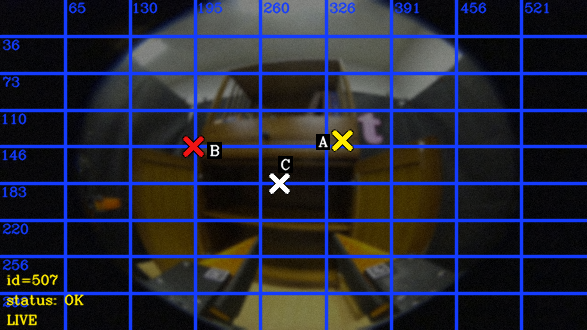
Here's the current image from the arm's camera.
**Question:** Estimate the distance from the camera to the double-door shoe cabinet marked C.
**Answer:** 82.1 cm

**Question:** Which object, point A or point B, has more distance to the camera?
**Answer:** Point B

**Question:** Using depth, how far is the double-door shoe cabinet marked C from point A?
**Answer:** 51.6 cm

